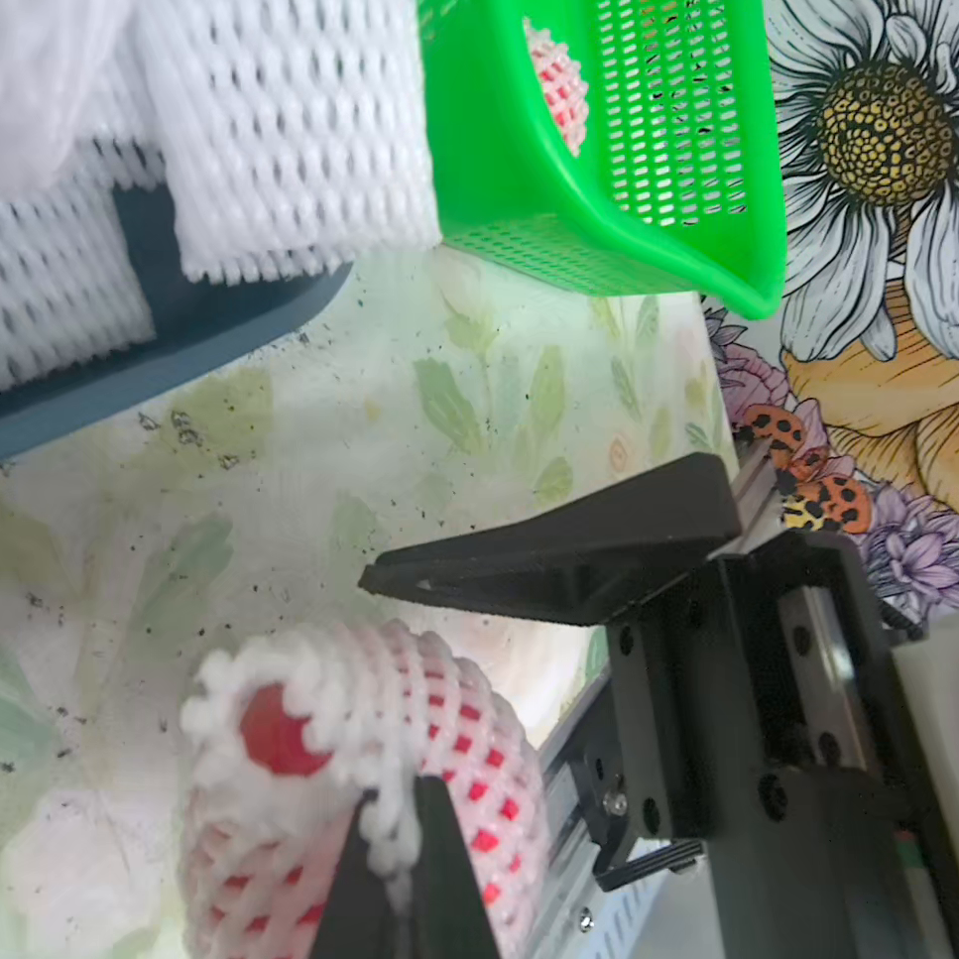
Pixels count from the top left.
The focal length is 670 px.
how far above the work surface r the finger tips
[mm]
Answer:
The tips are 116 millimetres up.
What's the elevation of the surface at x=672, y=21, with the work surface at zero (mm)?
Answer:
Its height is 58 millimetres.
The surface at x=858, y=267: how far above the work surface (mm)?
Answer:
Its height is 93 millimetres.
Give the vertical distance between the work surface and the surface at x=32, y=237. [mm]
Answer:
Its height is 31 millimetres.
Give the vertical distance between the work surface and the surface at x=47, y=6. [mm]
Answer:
It's 96 millimetres up.
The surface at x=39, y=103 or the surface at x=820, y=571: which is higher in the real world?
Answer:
It's the surface at x=820, y=571.
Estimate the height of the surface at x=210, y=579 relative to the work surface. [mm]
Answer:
Its height is 0 millimetres.
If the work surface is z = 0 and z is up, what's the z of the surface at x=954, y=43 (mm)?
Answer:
It's 173 millimetres up.
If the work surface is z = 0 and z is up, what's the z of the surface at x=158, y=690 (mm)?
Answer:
It's 0 millimetres up.
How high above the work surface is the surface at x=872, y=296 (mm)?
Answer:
It's 99 millimetres up.
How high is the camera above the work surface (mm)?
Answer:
The camera is at 188 millimetres.
